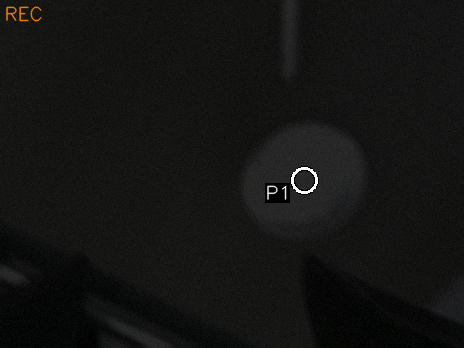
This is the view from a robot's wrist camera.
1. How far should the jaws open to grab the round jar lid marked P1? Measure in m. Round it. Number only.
0.10
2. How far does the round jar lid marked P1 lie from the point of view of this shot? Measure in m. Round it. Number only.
0.28
